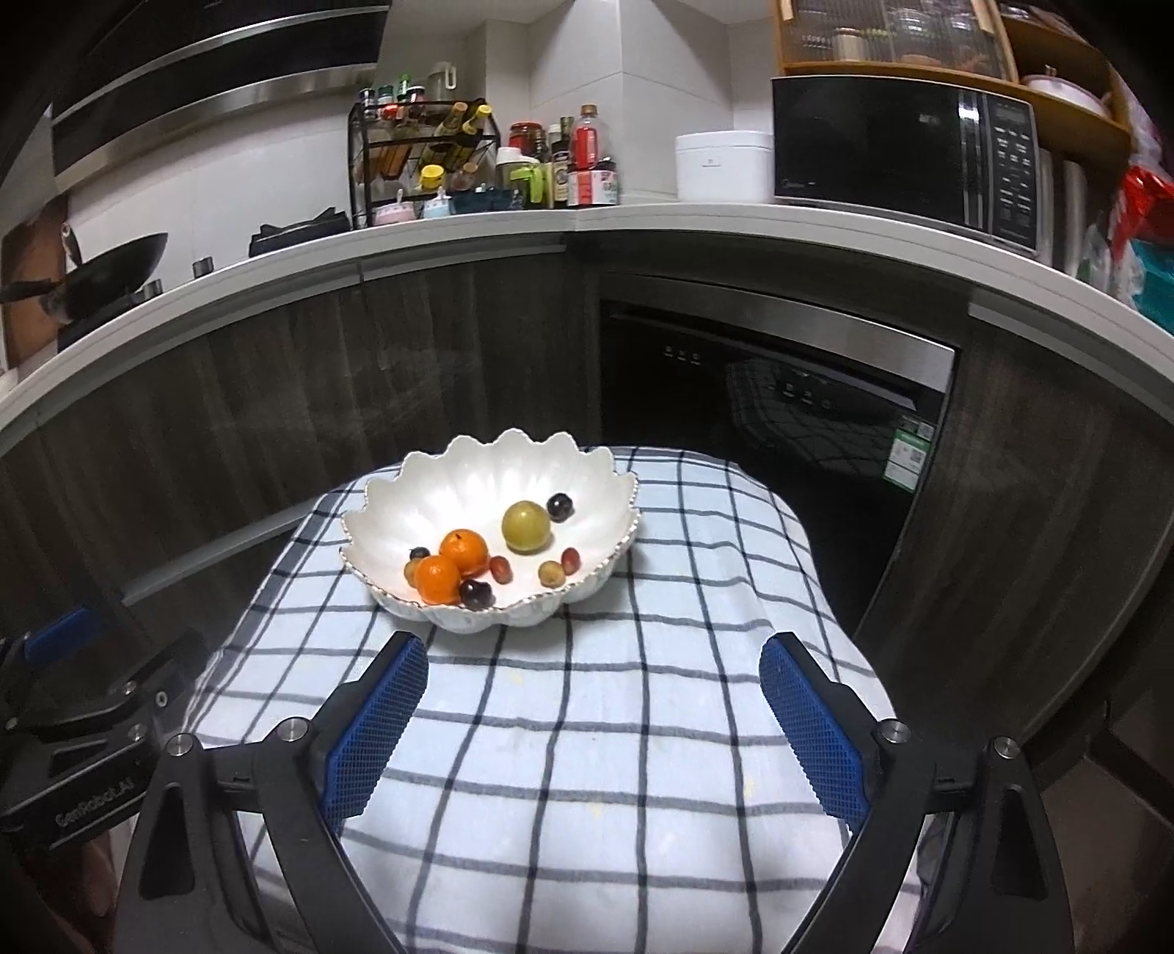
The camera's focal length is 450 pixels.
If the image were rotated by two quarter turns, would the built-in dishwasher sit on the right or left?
left

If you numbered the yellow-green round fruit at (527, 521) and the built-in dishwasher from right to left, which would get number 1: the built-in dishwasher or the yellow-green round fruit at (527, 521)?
the built-in dishwasher

